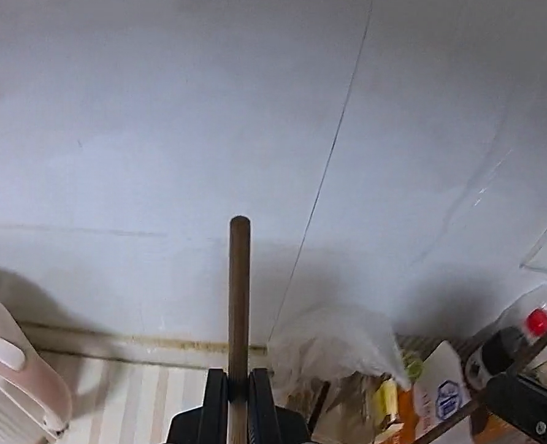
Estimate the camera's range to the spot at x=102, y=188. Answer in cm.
Around 30.7 cm.
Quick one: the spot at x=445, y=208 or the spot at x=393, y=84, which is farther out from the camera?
The spot at x=445, y=208.
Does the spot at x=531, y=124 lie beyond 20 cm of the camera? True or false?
True.
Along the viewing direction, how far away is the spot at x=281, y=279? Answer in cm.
Around 39.3 cm.
